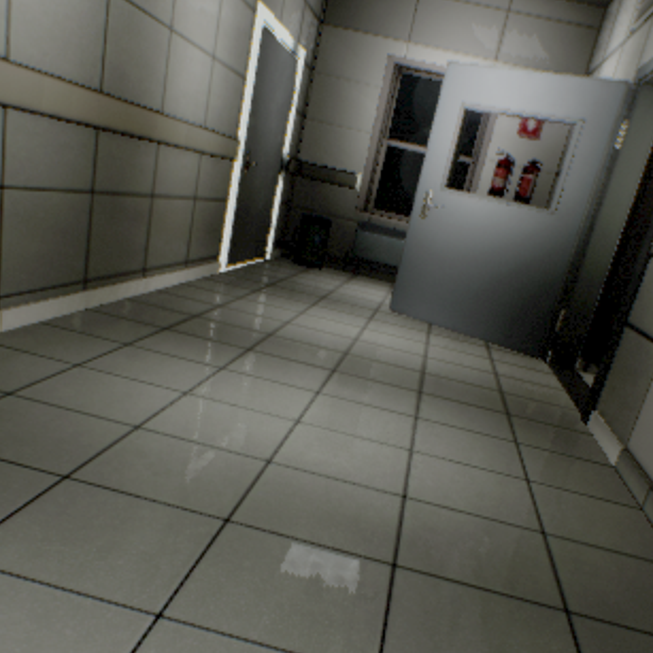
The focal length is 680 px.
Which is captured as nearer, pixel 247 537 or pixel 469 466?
pixel 247 537

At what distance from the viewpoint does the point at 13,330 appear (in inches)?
131

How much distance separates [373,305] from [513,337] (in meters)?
1.49

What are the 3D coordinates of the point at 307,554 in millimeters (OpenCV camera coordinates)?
(-52, 643, 1821)

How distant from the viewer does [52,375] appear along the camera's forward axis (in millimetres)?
2827

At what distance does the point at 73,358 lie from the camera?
3.11 meters

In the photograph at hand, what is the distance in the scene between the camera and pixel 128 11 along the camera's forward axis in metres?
4.00

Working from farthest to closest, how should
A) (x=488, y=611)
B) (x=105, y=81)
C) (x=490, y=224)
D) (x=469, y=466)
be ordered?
(x=490, y=224) > (x=105, y=81) > (x=469, y=466) > (x=488, y=611)

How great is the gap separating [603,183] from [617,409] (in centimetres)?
242

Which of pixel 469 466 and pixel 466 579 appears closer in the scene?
pixel 466 579

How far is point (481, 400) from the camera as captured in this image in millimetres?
3905

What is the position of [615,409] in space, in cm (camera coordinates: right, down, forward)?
(151, 45, 349)

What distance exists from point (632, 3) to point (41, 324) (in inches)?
225

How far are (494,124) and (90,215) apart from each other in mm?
5640

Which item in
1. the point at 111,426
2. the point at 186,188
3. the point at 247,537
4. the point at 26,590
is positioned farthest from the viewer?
the point at 186,188

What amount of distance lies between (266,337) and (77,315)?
112 centimetres

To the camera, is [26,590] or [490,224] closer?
[26,590]

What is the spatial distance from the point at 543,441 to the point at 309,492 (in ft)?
5.35

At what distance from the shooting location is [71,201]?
3.74 metres

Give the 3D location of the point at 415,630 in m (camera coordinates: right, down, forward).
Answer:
(0.22, 0.75, 1.56)

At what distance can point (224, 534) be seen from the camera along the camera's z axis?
1.83 metres

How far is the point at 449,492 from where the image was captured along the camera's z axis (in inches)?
97.2

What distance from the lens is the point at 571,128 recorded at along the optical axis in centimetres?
802
